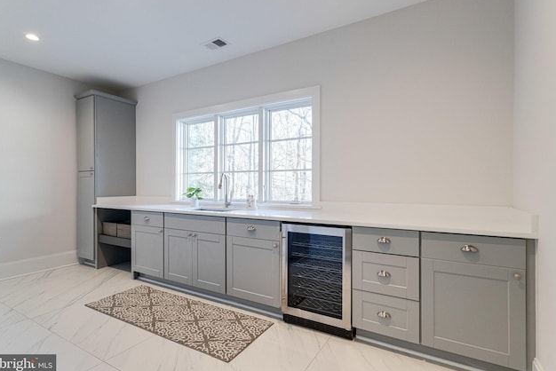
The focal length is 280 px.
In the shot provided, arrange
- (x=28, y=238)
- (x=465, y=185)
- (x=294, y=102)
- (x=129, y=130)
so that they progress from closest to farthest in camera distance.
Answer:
(x=465, y=185), (x=294, y=102), (x=28, y=238), (x=129, y=130)

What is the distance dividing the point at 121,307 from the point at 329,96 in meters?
2.80

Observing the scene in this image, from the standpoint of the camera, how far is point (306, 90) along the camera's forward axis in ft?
9.30

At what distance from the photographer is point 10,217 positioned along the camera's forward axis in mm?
3396

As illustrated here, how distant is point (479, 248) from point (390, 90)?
4.86ft

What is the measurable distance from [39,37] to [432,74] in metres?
3.84

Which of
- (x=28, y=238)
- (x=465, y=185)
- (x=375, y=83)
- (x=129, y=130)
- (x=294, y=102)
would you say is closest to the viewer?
(x=465, y=185)

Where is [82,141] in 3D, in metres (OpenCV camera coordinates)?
(-2.76, -0.62, 3.92)

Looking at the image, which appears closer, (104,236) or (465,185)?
(465,185)

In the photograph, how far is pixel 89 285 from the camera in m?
3.13

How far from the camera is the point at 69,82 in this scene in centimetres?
394

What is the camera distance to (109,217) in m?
3.89

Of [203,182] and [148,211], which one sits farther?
[203,182]

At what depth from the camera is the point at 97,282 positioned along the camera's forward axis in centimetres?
321

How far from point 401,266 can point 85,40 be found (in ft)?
12.2

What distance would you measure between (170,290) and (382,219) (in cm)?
231

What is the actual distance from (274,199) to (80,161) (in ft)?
9.52

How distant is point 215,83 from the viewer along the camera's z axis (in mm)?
3514

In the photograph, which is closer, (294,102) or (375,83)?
(375,83)

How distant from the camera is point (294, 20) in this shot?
259 cm

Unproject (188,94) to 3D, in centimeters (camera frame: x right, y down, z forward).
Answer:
(-121, -123, 376)

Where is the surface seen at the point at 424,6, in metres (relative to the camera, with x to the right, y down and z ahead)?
(1.22, -1.49, 2.30)

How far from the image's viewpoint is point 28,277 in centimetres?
341
